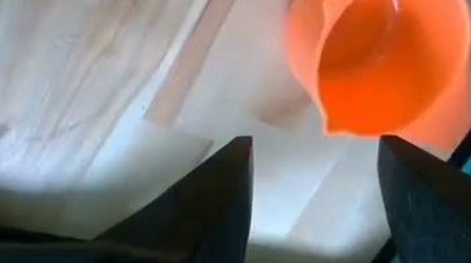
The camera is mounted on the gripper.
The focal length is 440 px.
The gap from the gripper tips to the orange cup @ column 386, row 58 is around 0.153 m.
